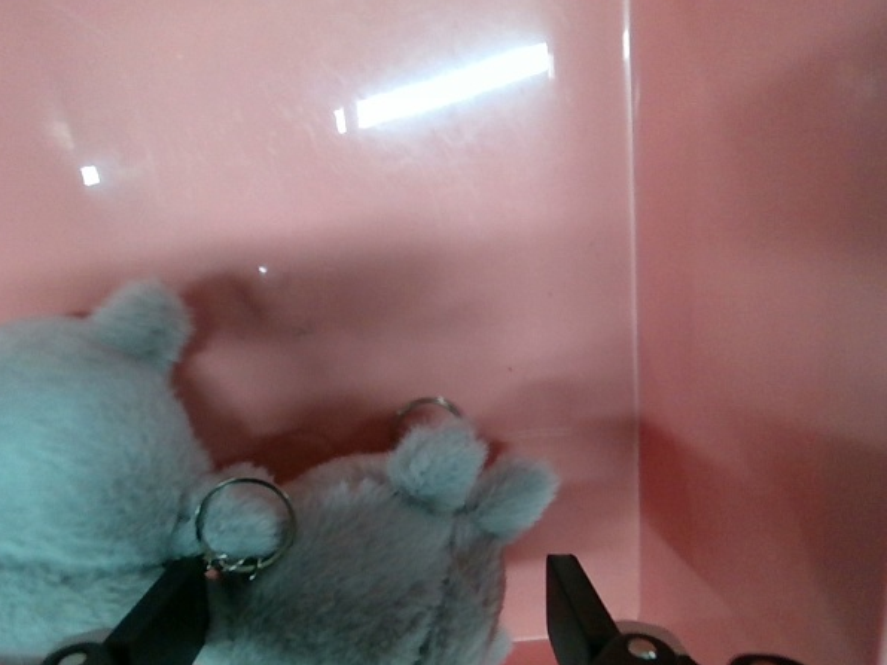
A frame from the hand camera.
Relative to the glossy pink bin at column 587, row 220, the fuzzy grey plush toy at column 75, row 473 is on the left in the image.
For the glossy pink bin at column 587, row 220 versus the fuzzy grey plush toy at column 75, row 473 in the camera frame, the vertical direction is up.
